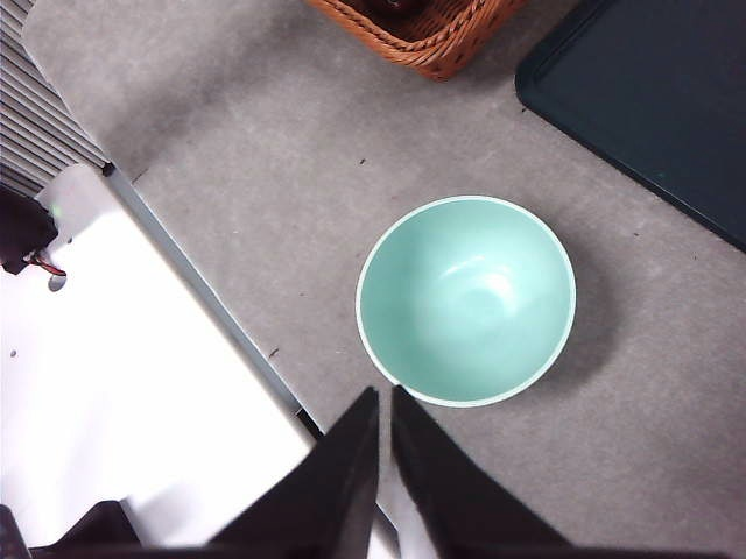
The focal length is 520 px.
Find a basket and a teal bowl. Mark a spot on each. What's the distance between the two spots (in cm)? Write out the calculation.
Basket: at (434, 41), depth ≈ 33.6 cm
Teal bowl: at (464, 302), depth ≈ 33.8 cm
Gap in the image plane ≈ 16.8 cm
Depth gap = 33.8 − 33.6 = 0.2 cm
Total distance = √(gap in the image plane² + depth gap²) = √(16.8² + 0.2²) = 16.8 cm
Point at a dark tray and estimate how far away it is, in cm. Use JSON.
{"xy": [641, 80], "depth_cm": 35.0}
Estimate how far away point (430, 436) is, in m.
0.10
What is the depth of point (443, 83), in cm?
40.2
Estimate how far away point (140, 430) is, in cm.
38.2
